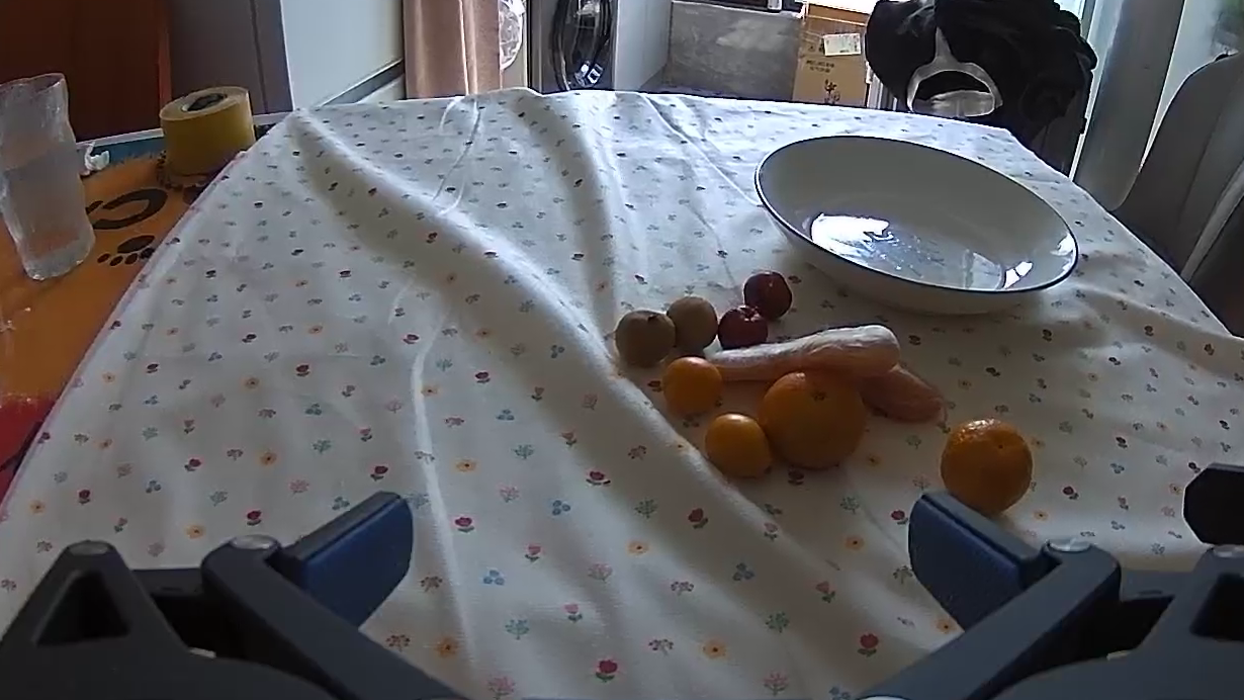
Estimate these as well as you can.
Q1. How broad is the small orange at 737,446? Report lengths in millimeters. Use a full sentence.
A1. The span of the small orange at 737,446 from edge to edge is 26 mm.

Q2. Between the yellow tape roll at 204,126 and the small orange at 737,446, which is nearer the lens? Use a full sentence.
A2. In the comparison between the small orange at 737,446 and the yellow tape roll at 204,126, the closer to the camera is the small orange.

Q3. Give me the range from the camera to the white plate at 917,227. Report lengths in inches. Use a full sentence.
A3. Seen from the camera, the white plate at 917,227 lies at a depth of 19.1 in.

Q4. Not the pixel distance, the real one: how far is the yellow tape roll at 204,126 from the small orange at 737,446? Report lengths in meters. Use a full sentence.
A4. The yellow tape roll at 204,126 and the small orange at 737,446 sit about 0.488 m from each other.

